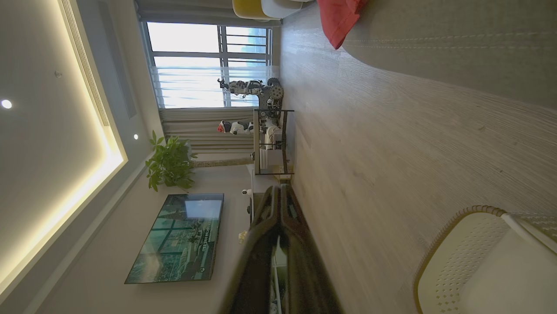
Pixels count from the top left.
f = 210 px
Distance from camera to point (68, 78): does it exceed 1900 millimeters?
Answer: Yes.
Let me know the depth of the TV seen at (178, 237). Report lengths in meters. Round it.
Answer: 2.34 meters.
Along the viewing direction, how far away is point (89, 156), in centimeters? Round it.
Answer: 275 centimeters.
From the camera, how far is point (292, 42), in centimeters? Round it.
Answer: 243 centimeters.
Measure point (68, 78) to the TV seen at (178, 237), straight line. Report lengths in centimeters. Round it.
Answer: 231 centimeters.
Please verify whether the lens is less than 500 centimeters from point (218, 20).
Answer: Yes.
